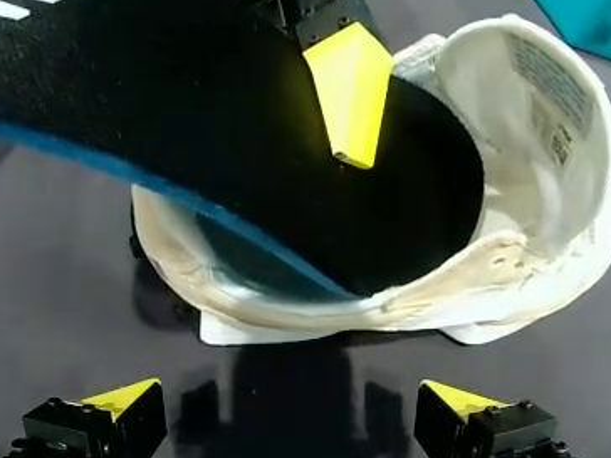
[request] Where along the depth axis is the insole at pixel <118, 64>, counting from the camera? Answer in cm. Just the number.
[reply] 4.8
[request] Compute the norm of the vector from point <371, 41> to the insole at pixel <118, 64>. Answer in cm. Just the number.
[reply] 7.0
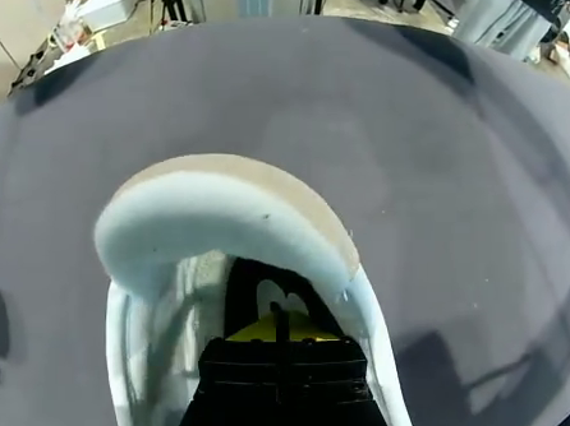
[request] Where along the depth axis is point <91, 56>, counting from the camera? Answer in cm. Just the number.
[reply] 20.7
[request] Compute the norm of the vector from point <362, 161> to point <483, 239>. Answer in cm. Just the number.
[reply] 11.1
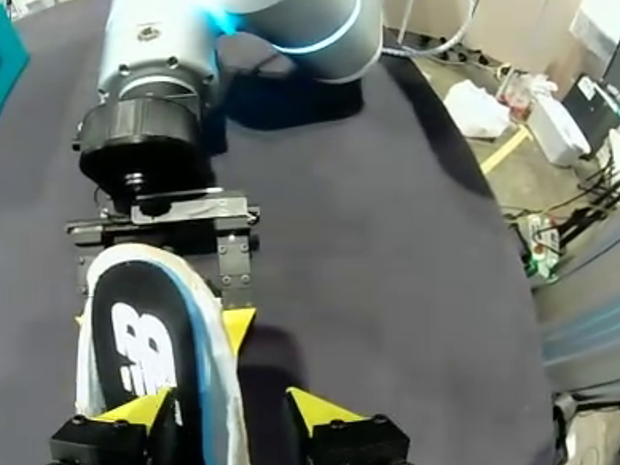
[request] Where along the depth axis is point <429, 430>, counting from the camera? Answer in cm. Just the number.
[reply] 22.6
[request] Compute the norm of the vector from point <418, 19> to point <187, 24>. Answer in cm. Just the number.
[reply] 226.7
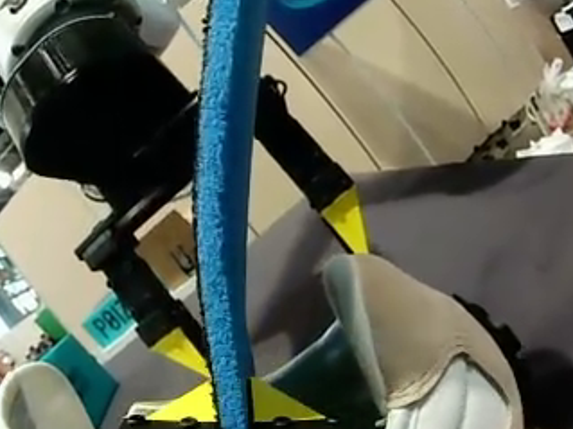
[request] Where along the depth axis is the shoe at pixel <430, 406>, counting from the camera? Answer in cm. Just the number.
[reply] 7.8
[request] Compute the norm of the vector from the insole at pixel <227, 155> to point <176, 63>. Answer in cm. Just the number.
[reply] 222.5
